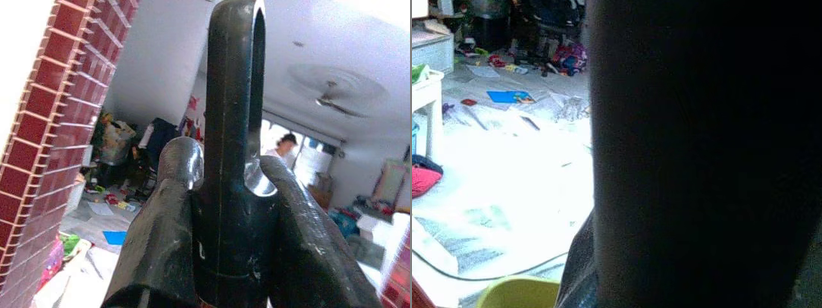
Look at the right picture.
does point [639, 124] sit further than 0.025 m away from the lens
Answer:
yes
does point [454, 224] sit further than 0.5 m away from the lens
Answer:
yes
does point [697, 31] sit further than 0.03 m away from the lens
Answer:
yes
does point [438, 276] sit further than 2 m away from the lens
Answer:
no
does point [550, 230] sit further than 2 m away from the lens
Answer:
no
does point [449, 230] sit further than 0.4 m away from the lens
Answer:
yes
